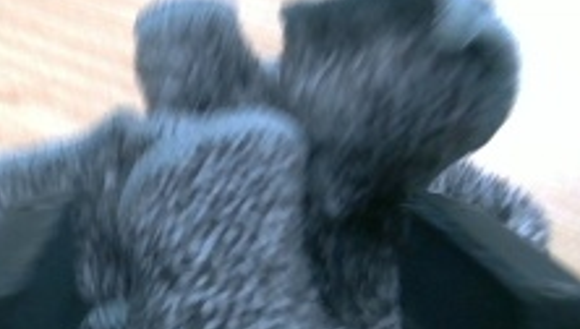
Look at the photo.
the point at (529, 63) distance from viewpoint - 0.202 metres.
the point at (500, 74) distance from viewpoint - 0.105 metres.
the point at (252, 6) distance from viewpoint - 0.207 metres.
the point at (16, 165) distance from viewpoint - 0.118 metres.
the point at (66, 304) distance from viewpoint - 0.083 metres.
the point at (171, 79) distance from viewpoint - 0.105 metres.
